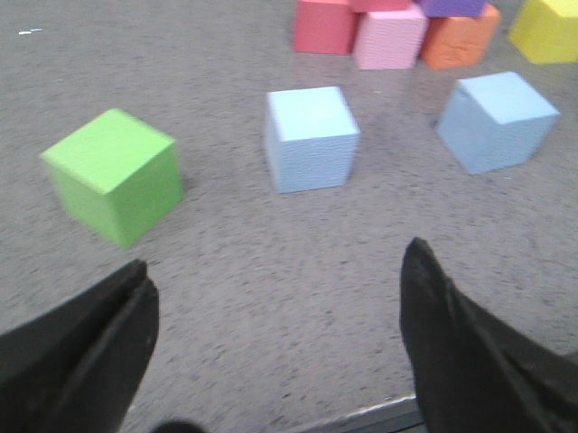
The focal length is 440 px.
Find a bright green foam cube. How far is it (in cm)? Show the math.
Position in the image: (113, 169)
Endpoints: (87, 123), (153, 226)
Apparent size = sqrt((153 - 87)**2 + (226 - 123)**2) = 122 px
Real size ~ 8.5 cm
Depth = focal length * real size / apparent size = 440 * 8.5 / 122 = 30.7 cm
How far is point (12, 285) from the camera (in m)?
0.296
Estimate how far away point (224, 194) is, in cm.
36.1
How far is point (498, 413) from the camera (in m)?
0.073
